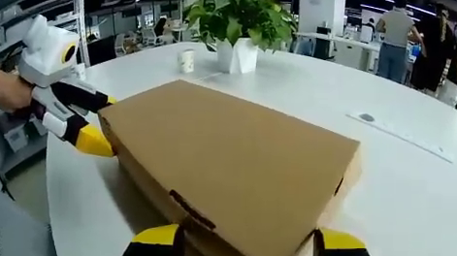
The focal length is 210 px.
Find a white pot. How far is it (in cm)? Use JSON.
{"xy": [239, 58], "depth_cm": 65.6}
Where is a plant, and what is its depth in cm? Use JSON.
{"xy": [233, 14], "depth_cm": 54.6}
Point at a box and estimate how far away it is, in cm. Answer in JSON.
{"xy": [233, 169], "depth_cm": 13.3}
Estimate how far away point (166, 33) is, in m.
4.521
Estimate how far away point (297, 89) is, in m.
0.565
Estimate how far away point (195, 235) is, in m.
0.113
